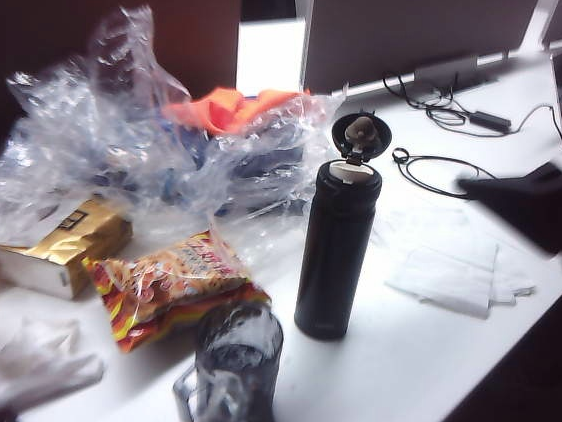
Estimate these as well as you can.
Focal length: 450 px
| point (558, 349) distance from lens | 138 cm. |
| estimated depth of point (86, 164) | 54 cm. |
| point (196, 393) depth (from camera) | 36 cm. |
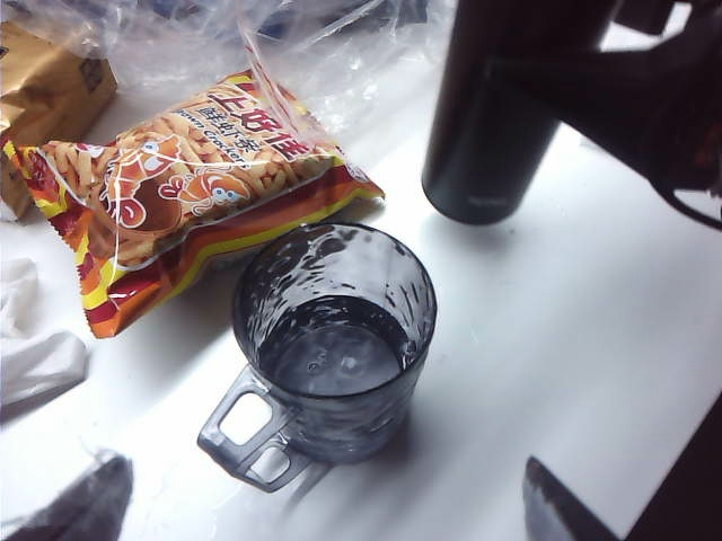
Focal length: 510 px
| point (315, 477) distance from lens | 25 cm. |
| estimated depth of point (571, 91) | 19 cm. |
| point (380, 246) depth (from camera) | 21 cm. |
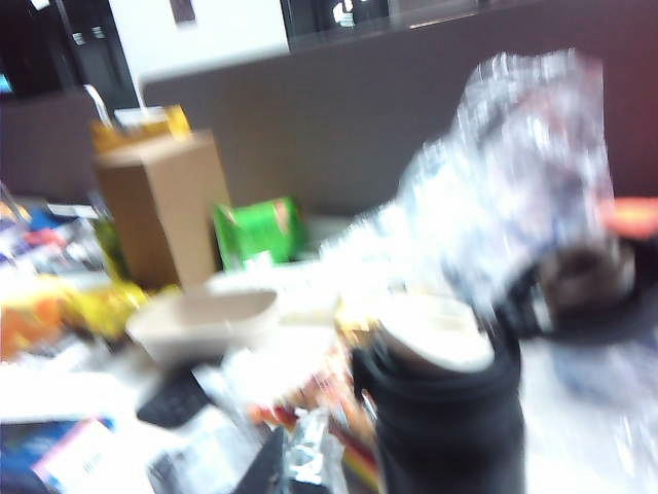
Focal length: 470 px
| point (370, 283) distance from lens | 57 cm. |
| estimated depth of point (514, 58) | 58 cm. |
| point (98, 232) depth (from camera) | 77 cm. |
